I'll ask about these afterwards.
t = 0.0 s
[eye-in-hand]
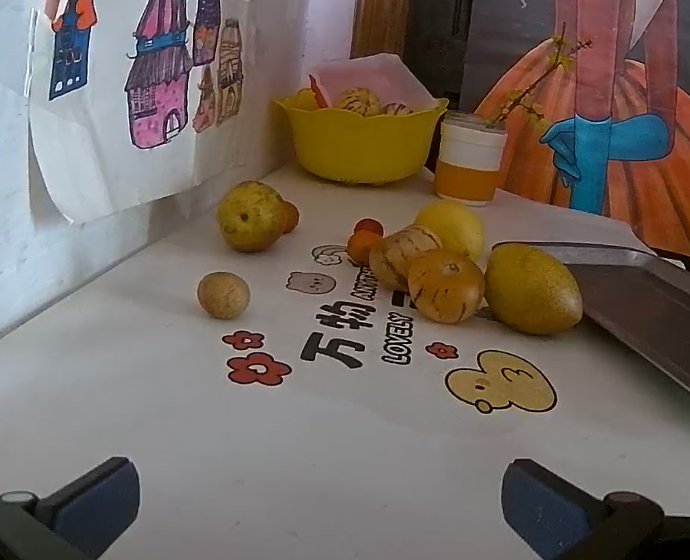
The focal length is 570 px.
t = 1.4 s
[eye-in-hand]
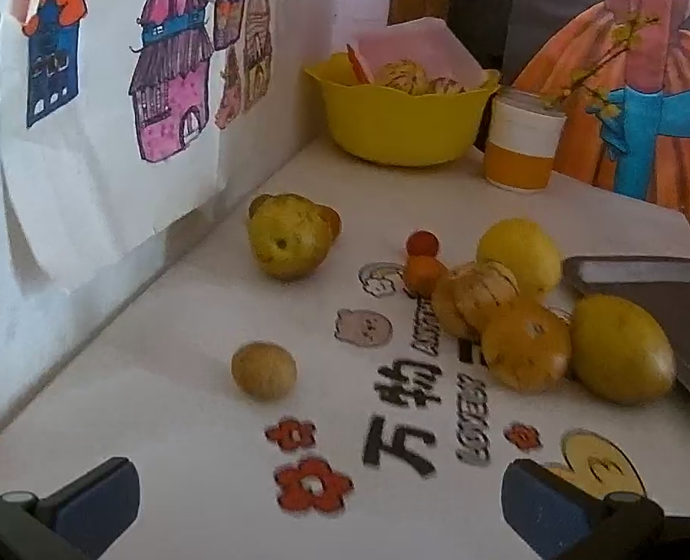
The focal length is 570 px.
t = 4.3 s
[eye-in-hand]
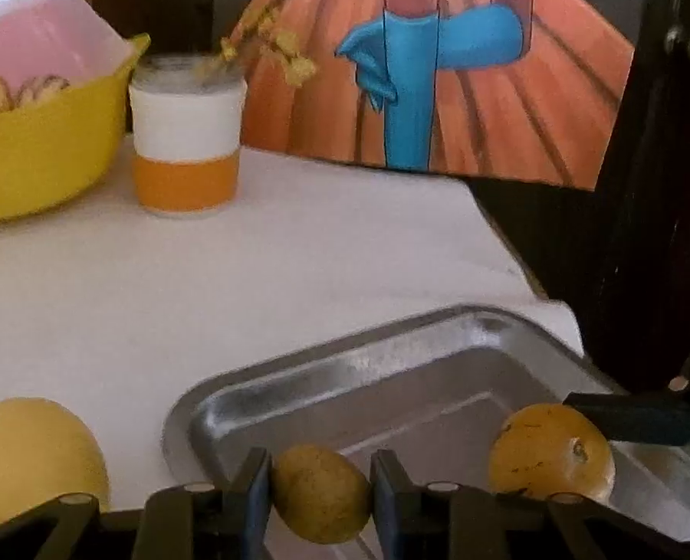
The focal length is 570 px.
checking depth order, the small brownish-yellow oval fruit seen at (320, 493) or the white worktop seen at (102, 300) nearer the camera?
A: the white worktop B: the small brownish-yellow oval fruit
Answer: B: the small brownish-yellow oval fruit
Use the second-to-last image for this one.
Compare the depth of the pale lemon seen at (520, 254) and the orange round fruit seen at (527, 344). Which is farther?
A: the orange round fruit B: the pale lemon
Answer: B: the pale lemon
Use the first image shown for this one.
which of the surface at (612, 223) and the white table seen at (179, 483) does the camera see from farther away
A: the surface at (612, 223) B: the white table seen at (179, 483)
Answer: A: the surface at (612, 223)
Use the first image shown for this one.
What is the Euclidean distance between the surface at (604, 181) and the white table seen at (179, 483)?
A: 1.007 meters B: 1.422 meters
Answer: A: 1.007 meters
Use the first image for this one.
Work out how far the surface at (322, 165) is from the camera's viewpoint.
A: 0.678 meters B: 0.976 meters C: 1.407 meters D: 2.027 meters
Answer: A: 0.678 meters
